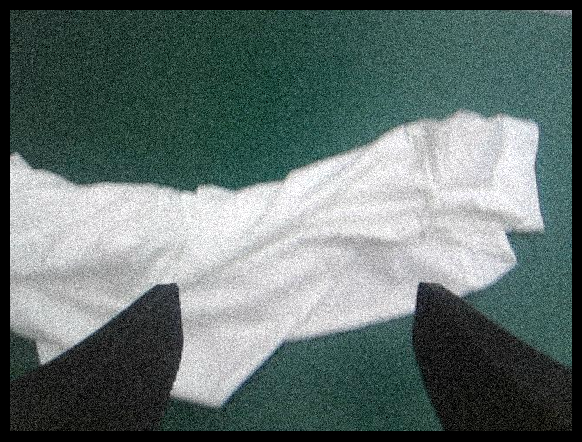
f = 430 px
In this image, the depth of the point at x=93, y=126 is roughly 0.439m.
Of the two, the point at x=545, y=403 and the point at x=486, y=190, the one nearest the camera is the point at x=545, y=403.
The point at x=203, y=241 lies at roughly 0.340m from the camera.
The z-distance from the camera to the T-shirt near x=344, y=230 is 0.341m.
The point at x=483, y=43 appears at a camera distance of 0.392m.
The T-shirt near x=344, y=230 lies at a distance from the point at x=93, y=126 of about 0.277m.
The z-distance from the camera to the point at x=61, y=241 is 0.351m.
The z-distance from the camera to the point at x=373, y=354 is 0.312m.
